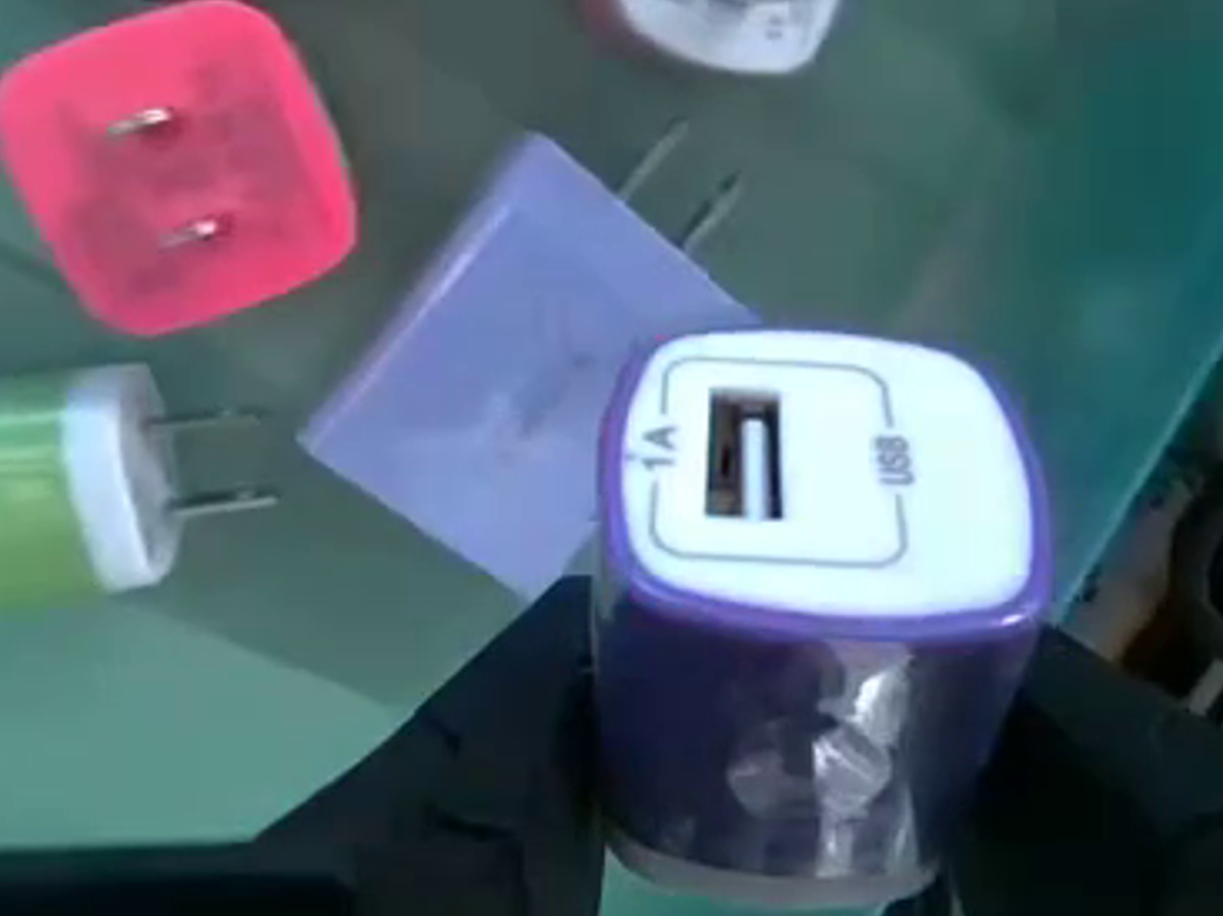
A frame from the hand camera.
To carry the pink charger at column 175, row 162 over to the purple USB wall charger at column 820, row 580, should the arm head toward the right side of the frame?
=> Yes
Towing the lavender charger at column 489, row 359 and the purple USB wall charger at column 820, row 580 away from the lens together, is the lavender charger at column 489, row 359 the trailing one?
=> No
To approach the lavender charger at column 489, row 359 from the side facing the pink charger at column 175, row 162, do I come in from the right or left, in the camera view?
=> Left
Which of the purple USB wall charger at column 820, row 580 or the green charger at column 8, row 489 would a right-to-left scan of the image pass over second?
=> The green charger
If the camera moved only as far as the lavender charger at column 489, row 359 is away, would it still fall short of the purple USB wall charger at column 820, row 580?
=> No
